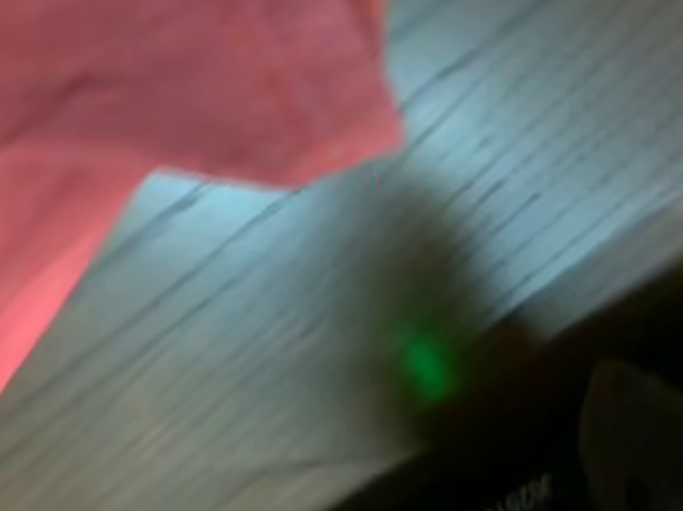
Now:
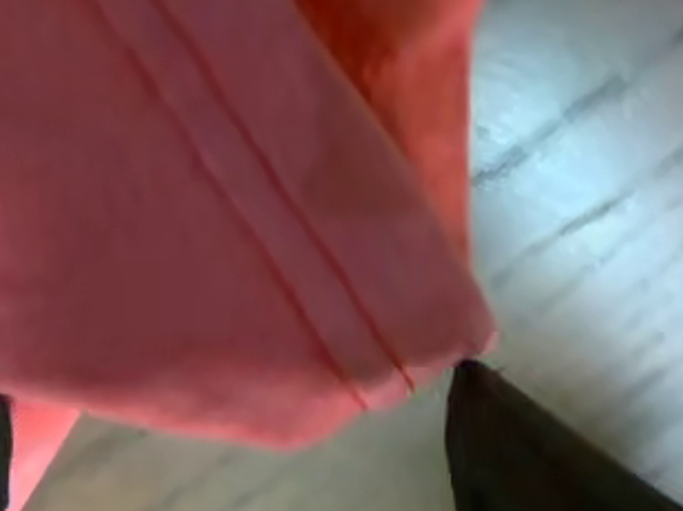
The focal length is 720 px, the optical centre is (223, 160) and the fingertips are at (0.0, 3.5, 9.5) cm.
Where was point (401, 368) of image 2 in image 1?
[348, 140]
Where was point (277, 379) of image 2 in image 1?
[275, 141]
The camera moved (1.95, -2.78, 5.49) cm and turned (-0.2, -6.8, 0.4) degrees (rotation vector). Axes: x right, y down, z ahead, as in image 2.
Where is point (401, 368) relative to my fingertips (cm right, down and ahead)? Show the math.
Same point in image 1: (348, 140)
Lens distortion: small
With the camera's turn undone = (348, 140) rotated by (0.2, 6.8, -0.4) degrees = (438, 136)
Parallax in y = 136 − 368 = -232 px
Pixels from centre = 136 − 160 = -24 px
Depth = (focal length × move down − pixels from centre × move ahead) / parallax = (720 × (-2.78) − (-24) × 5.49) / (-232) = (-2001.6 − (-131.76)) / (-232) = -1869.84 / (-232) = 8.1 cm
Right of the camera = (x − centre x) × depth / focal length = (401 − 223) × 8.1 / 720 = 2.0 cm
Down from the camera = (y − centre y) × depth / focal length = (368 − 160) × 8.1 / 720 = 2.3 cm
Offset = (right, down, depth) − fingertips = (2.0, 2.3, 8.1) − (0.0, 3.5, 9.5) = (2.0, -1.2, -1.4) cm
Would the fingertips close on that exact spot? maybe
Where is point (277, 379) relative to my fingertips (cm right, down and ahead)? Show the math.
Same point in image 1: (275, 141)
Lens distortion: small
With the camera's turn undone = (275, 141) rotated by (0.2, 6.8, -0.4) degrees = (362, 137)
Parallax in y = 137 − 379 = -242 px
Pixels from centre = 137 − 160 = -23 px
Depth = (focal length × move down − pixels from centre × move ahead) / parallax = (720 × (-2.78) − (-23) × 5.49) / (-242) = (-2001.6 − (-126.27)) / (-242) = -1875.33 / (-242) = 7.7 cm
Right of the camera = (x − centre x) × depth / focal length = (277 − 223) × 7.7 / 720 = 0.6 cm
Down from the camera = (y − centre y) × depth / focal length = (379 − 160) × 7.7 / 720 = 2.3 cm
Offset = (right, down, depth) − fingertips = (0.6, 2.3, 7.7) − (0.0, 3.5, 9.5) = (0.6, -1.2, -1.8) cm
Would the fingertips close on that exact spot? maybe
